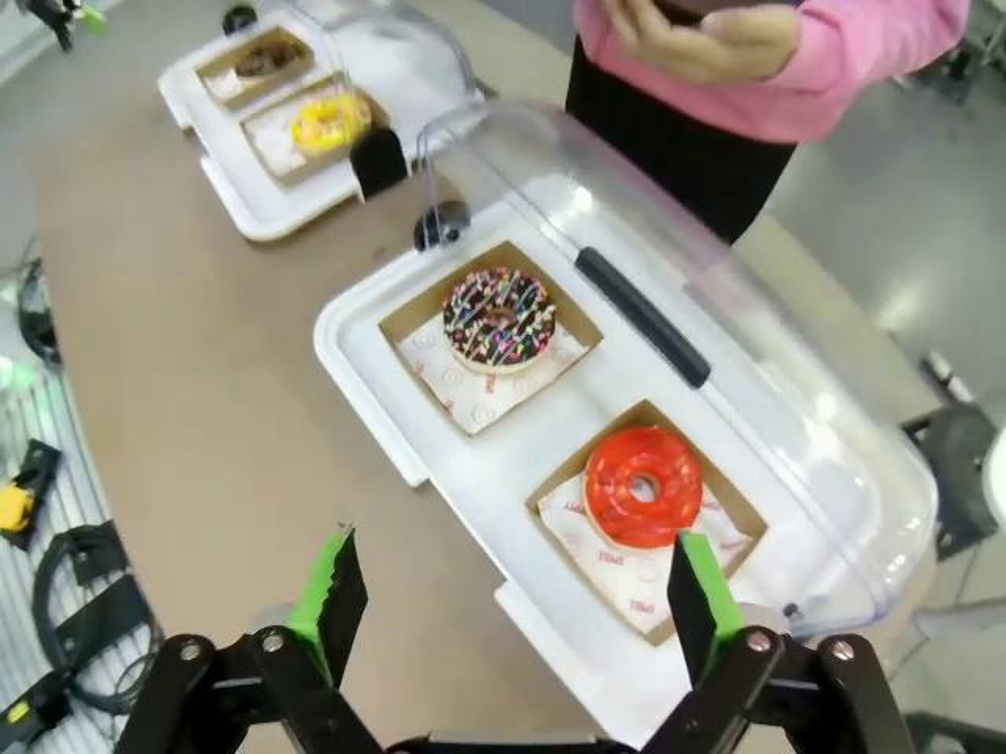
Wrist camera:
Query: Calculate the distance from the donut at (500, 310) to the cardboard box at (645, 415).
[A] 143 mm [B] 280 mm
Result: A
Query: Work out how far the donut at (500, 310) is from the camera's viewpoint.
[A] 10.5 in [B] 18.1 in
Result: B
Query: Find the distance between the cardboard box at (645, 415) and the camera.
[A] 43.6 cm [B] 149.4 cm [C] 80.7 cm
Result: A
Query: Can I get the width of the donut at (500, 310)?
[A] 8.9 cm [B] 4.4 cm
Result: A
